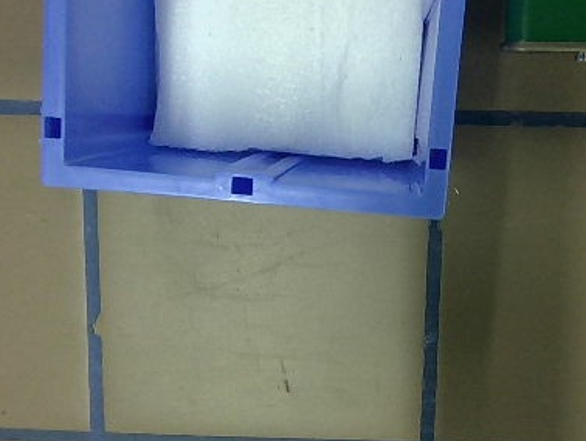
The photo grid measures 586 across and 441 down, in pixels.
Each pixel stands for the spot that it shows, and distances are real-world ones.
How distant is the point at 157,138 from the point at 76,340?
0.167 metres

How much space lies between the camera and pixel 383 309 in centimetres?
50.3

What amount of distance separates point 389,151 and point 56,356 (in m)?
0.283

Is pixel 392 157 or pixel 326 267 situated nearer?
pixel 392 157

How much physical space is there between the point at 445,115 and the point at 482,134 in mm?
145

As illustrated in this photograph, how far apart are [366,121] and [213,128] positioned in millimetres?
97

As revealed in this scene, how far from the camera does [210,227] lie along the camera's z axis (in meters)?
0.509

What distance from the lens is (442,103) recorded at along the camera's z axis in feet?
1.120

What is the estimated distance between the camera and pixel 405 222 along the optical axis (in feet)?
1.613

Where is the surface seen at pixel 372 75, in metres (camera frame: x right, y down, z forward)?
(0.050, -0.091, 0.447)

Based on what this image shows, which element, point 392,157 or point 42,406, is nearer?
point 392,157

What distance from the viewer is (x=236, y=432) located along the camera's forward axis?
0.530m

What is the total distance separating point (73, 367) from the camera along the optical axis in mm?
537

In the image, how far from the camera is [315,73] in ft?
1.479

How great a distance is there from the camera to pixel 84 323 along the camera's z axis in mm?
531

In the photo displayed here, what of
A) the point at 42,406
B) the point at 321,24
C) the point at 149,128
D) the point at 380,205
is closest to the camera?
the point at 380,205

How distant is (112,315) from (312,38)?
9.54 inches

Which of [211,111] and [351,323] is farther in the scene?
[351,323]

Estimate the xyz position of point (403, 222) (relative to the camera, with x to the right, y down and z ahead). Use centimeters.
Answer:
(7.7, 0.2, 49.2)

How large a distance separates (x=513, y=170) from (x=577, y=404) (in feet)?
0.575

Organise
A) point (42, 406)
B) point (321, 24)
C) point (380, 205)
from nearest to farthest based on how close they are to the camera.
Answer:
point (380, 205) → point (321, 24) → point (42, 406)

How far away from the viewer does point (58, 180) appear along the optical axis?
14.56 inches

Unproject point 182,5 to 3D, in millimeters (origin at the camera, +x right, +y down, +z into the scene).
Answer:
(-68, -133, 454)
